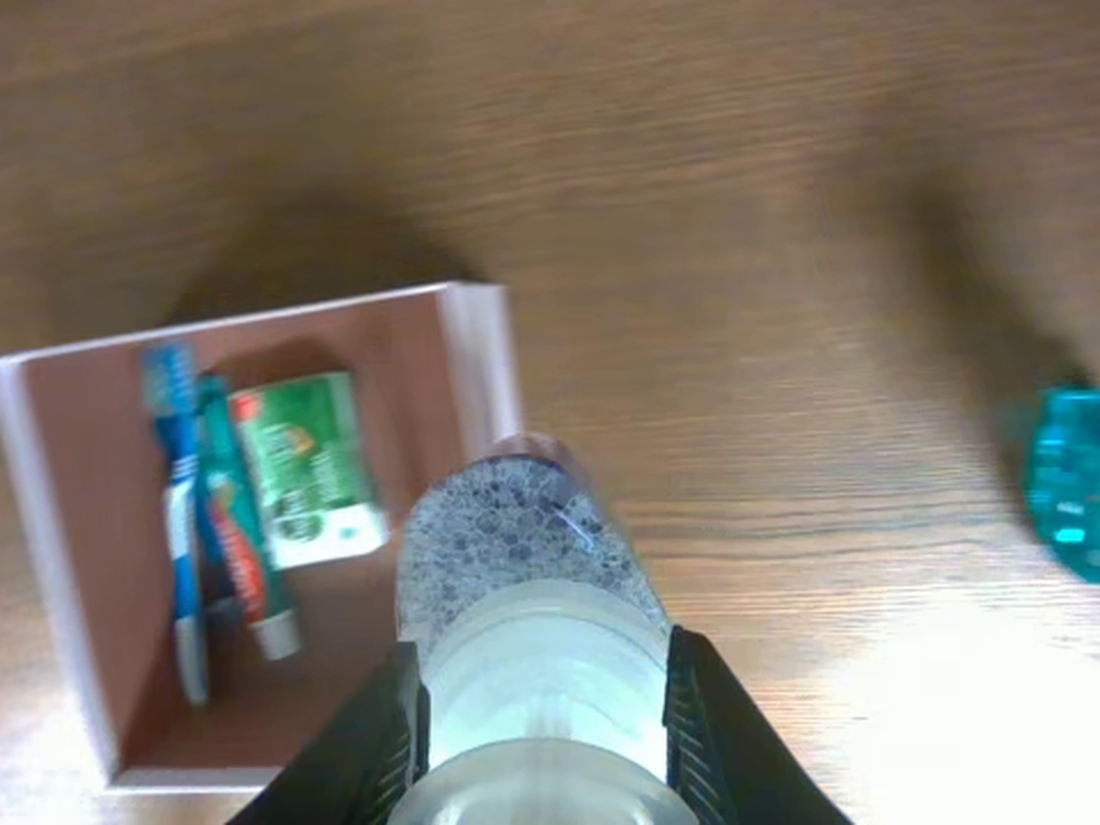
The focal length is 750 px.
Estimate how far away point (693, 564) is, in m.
0.353
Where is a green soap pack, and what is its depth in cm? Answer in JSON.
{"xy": [324, 519], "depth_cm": 34.8}
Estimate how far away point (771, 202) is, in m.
0.322
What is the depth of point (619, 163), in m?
0.330
